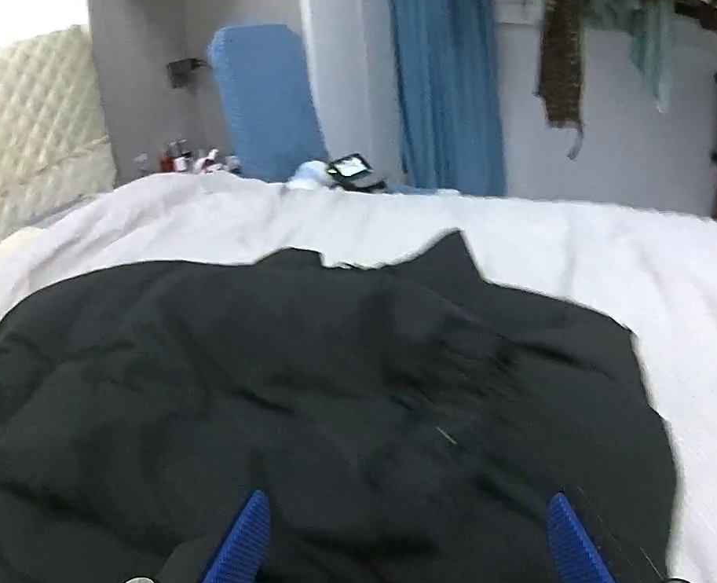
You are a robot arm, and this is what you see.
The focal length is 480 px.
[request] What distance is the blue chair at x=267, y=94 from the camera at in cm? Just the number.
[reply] 108.2
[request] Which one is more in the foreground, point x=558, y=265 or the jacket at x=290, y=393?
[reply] jacket at x=290, y=393
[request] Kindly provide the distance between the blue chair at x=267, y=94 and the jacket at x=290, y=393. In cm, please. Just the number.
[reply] 104.9
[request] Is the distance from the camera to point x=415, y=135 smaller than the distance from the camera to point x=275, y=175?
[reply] Nope.
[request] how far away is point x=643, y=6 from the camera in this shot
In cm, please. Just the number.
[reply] 110.0
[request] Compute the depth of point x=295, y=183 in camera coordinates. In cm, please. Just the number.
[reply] 113.7
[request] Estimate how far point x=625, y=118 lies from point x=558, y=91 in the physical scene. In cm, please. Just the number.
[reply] 88.4
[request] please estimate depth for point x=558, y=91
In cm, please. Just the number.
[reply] 111.7
